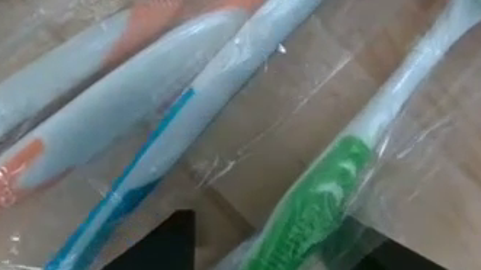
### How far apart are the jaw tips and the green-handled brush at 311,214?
2.3 cm

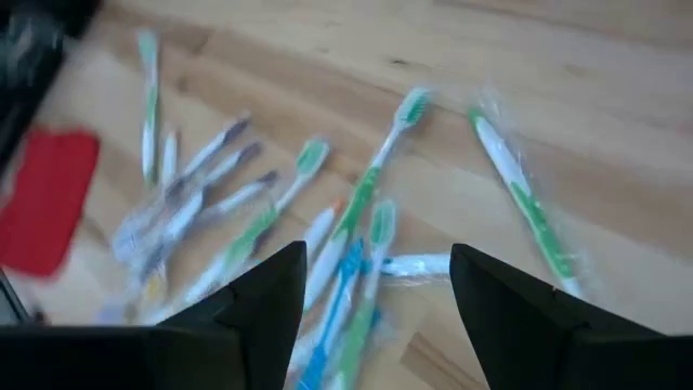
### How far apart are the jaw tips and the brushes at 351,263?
14.0 cm

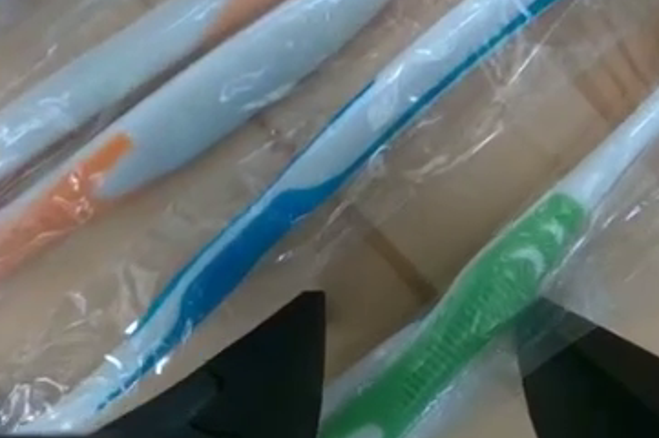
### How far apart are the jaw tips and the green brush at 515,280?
2.2 cm

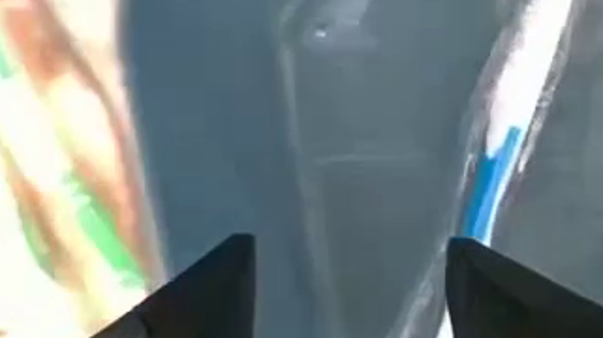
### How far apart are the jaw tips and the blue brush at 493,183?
10.1 cm

